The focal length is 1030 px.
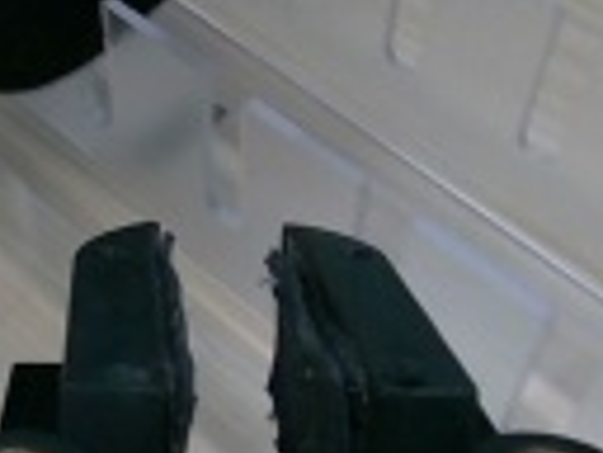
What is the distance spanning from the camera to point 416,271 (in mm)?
191

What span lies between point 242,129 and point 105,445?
130mm

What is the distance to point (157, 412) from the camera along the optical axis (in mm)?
77

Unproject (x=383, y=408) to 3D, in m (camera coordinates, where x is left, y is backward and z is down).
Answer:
(-0.006, -0.076, 0.013)

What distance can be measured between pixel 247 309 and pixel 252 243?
0.025 metres

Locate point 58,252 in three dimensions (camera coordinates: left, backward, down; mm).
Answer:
(60, -248, 6)

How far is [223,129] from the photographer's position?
206 millimetres

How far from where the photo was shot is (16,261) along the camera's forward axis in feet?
0.804

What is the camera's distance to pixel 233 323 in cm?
24.5

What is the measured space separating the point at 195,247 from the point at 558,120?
86 millimetres

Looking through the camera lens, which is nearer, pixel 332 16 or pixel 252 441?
pixel 252 441

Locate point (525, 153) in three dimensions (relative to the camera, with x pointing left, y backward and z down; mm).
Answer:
(-50, -247, -17)

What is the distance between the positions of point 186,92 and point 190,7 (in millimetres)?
103

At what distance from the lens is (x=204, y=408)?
0.756 ft

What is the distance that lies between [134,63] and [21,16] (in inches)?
1.04

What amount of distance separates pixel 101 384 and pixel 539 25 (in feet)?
0.554

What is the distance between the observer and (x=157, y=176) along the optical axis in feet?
0.790

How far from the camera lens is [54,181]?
0.261 metres

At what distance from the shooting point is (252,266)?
0.236 m
